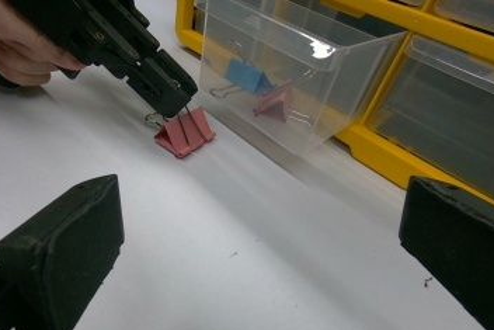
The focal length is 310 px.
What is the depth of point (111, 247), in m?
0.080
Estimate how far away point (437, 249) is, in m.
0.081
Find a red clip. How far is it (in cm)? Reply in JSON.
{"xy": [184, 132], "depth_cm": 22.8}
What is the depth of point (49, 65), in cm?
22.3
